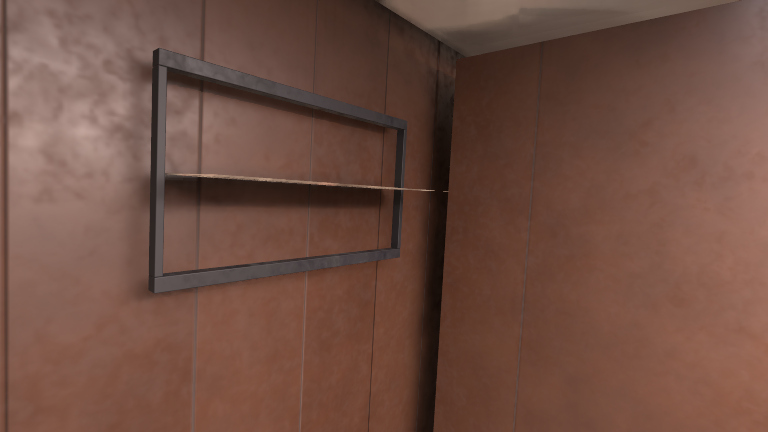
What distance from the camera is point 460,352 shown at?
1.31 m

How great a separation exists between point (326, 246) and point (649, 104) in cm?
91.8

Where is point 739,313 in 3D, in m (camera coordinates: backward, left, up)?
(-0.860, -0.787, -0.216)

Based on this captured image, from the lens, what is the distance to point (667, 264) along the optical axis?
94.3 cm

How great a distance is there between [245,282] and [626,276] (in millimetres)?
961

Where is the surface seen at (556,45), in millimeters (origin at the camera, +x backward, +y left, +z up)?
(-1103, -490, 484)

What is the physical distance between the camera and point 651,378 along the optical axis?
3.169ft

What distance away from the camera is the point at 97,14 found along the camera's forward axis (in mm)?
681

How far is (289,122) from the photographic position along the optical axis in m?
1.00

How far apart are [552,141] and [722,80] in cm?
37.8

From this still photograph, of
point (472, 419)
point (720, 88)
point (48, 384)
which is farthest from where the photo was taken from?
point (472, 419)

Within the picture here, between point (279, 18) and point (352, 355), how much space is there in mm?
994

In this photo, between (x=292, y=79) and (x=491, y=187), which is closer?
(x=292, y=79)

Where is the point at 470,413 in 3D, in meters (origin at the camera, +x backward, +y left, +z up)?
(-1.289, -0.287, -0.656)

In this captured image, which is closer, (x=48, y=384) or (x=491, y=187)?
(x=48, y=384)

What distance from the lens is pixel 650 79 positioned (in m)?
0.96

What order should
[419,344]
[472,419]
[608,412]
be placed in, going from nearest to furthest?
[608,412]
[472,419]
[419,344]

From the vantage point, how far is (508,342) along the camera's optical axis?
120.3 cm

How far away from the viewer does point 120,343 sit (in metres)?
0.75

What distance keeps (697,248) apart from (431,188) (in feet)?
2.77

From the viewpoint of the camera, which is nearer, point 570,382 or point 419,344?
point 570,382

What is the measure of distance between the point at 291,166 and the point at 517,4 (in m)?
0.84

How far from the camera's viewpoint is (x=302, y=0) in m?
1.00
